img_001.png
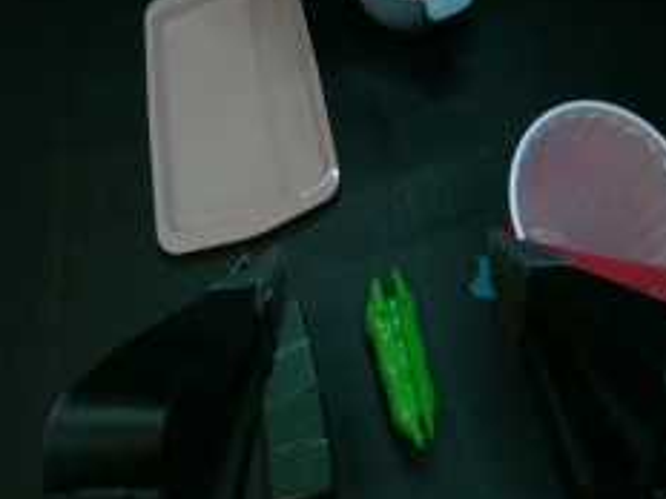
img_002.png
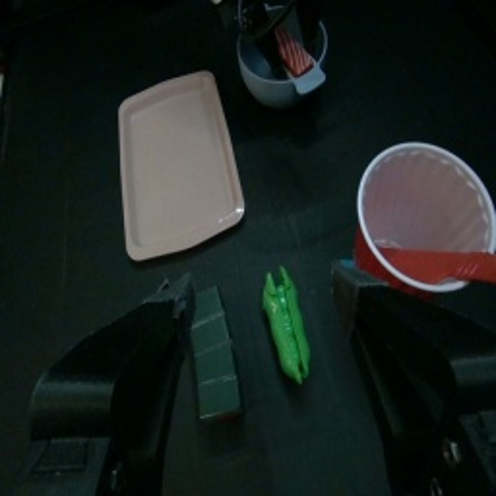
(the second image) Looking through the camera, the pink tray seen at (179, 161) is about 16.6 inches away.
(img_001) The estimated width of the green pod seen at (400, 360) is 1.3 inches.
